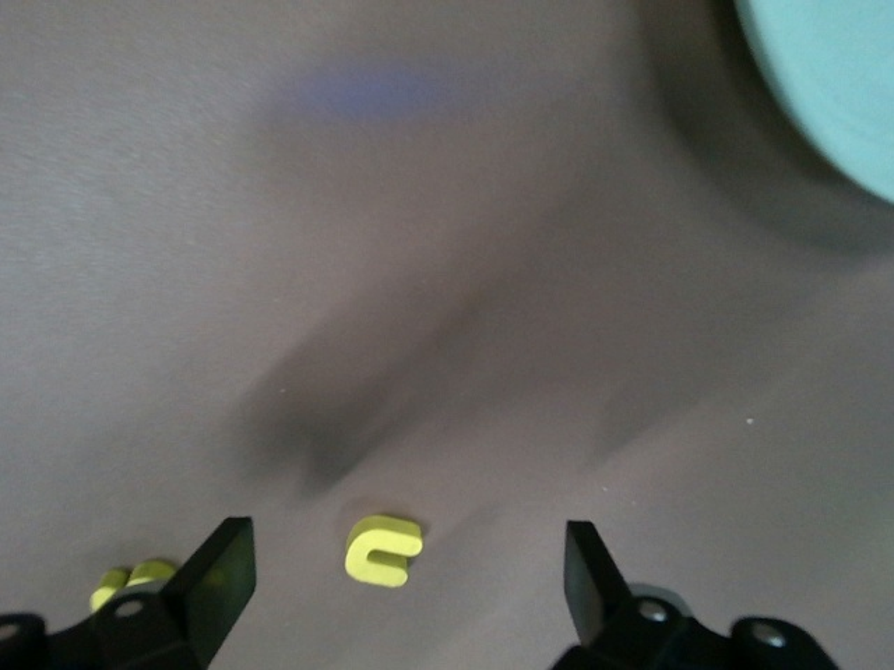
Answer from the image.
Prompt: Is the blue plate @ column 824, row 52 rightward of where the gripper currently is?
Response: Yes.

